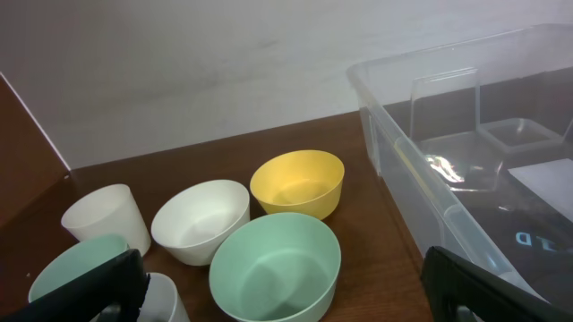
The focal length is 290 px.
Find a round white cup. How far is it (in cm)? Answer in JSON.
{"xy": [203, 214], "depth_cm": 39.3}
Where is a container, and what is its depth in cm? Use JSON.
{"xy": [466, 102], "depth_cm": 43.3}
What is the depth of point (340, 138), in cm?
52.8
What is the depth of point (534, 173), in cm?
34.2
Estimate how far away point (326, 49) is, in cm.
55.6
